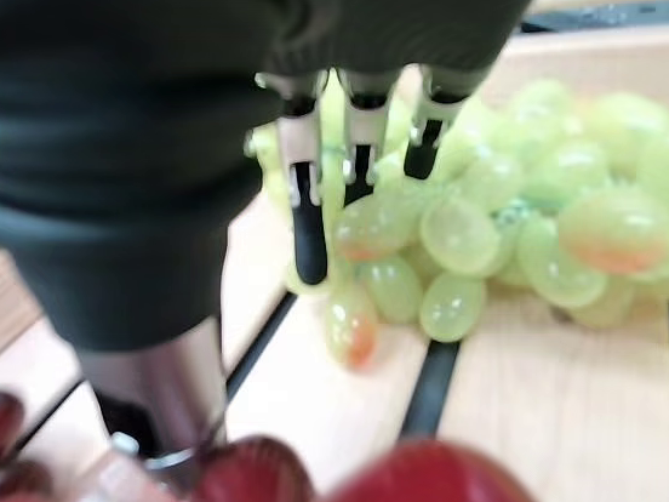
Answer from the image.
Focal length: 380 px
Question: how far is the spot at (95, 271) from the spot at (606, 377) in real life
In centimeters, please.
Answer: 13.7 cm

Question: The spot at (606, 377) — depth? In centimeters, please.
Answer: 11.8 cm

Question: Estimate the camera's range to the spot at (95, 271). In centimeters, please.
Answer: 5.1 cm

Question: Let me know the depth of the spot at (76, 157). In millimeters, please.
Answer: 43 mm

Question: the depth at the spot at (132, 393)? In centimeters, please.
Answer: 6.5 cm

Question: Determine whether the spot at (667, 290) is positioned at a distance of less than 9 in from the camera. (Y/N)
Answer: Y

